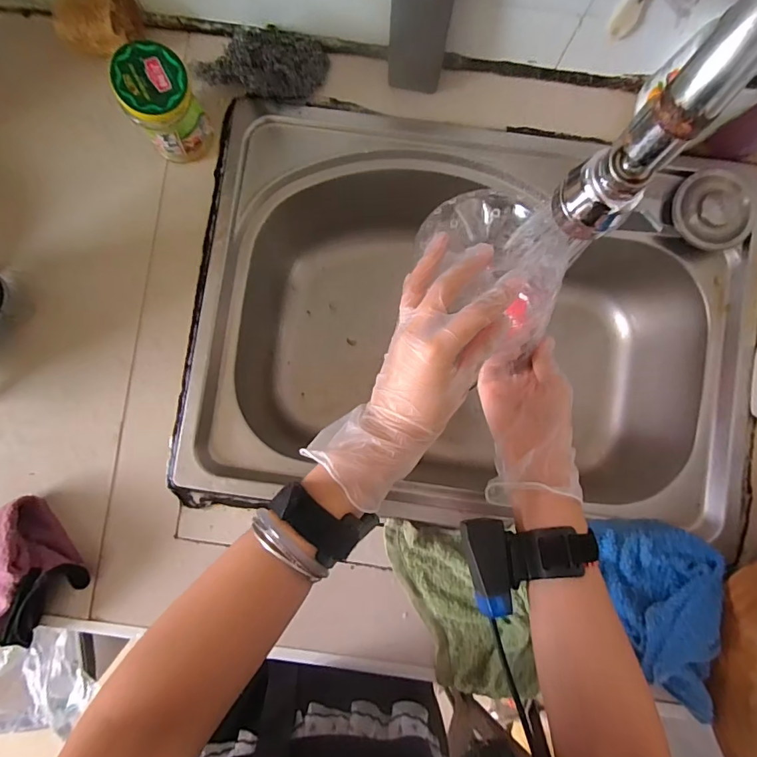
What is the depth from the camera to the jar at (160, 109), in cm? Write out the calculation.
Edges: (132, 41), (185, 163)
Actual size across the view ≈ 13.0 cm
Apparent size = sqrt((185 - 132)^2 + (163 - 41)^2) = 133 px
Focal length ≈ 460 px
Depth = focal length * actual size / apparent size = 460 * 13.0 / 133 = 45.0 cm
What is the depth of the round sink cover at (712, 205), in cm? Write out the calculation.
Edges: (670, 210), (755, 210)
Actual size across the view ≈ 8.8 cm
Apparent size = 755 - 670 = 85 px
Depth = focal length * actual size / apparent size = 460 * 8.8 / 85 = 47.6 cm
